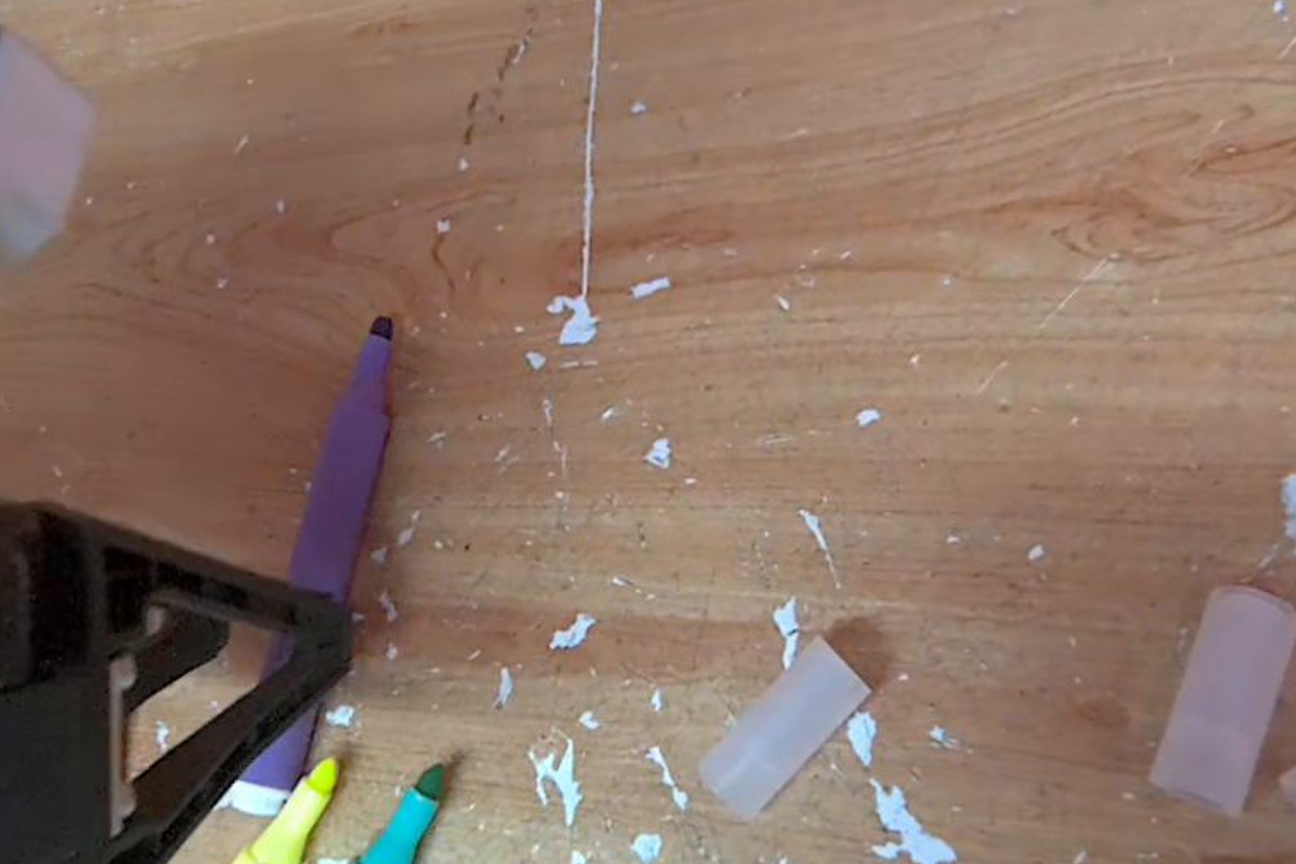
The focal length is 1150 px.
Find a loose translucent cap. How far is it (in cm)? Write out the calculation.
Location: (781, 724)
Opposite edges: (716, 799), (847, 664)
Apparent span = √((847 - 716)² + (799 - 664)²) = 188 px
Actual span ≈ 3.7 cm
Depth = focal length · actual span / apparent span = 1150 · 3.7 / 188 = 22.6 cm
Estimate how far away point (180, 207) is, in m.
0.372
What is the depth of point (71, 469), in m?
0.354
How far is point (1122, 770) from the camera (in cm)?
21.7
